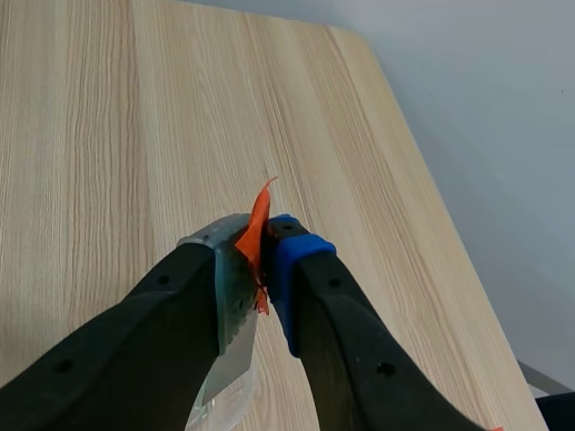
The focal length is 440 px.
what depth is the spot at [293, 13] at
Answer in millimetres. 773
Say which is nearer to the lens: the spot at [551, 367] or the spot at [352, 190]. spot at [352, 190]
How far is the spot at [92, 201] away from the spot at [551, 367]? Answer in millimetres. 1361
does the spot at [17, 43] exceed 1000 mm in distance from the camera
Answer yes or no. no
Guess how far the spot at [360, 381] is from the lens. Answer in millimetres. 63
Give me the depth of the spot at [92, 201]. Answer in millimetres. 446
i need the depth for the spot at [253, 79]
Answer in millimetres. 618
